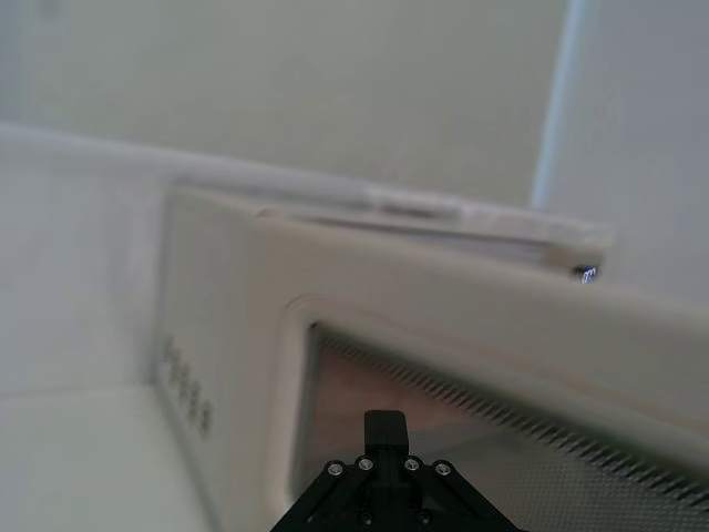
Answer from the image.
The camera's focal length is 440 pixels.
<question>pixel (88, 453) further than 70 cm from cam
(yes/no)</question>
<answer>no</answer>
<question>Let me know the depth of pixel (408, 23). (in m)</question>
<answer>0.781 m</answer>
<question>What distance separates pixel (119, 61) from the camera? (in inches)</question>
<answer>21.6 in</answer>
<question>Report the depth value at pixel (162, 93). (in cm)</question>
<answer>58.6 cm</answer>
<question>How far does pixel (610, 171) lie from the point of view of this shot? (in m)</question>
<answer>1.019 m</answer>
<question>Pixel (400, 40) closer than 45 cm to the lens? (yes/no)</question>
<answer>no</answer>
